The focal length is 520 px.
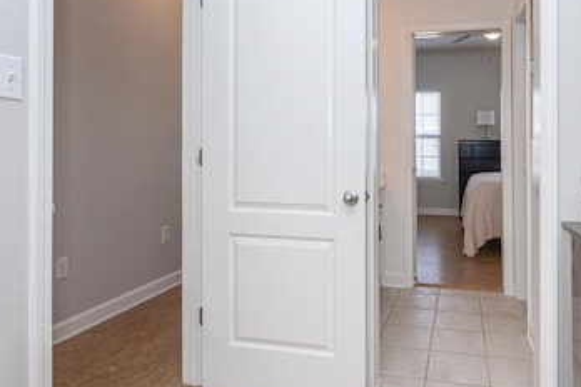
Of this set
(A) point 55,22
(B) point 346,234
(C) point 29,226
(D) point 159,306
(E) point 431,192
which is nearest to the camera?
(C) point 29,226

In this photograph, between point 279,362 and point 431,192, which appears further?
point 431,192

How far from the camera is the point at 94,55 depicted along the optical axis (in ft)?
10.7

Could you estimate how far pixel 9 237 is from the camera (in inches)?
54.1

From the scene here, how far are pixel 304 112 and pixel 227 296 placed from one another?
89cm

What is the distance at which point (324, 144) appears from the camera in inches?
86.4

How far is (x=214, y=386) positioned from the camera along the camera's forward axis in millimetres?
2394

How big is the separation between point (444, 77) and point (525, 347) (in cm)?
619

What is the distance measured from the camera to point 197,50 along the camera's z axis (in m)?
2.36

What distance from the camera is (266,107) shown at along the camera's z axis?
225cm

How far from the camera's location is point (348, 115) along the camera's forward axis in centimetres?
216

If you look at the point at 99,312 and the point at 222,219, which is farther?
the point at 99,312

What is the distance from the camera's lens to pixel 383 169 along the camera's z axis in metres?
4.28

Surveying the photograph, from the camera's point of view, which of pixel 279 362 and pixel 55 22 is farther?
pixel 55 22

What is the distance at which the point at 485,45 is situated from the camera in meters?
7.98

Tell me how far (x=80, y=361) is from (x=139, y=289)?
39.2 inches

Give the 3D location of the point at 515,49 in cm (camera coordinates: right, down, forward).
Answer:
(165, -107, 376)

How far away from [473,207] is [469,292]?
1645 millimetres

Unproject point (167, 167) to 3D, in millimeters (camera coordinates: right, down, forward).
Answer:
(-980, -212, 4138)

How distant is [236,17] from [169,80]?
2.00 m

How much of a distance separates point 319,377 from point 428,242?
14.1 feet

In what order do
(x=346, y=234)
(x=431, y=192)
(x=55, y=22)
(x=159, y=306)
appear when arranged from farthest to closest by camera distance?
(x=431, y=192)
(x=159, y=306)
(x=55, y=22)
(x=346, y=234)

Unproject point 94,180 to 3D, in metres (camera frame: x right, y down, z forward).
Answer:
(-1.24, -0.08, 3.28)
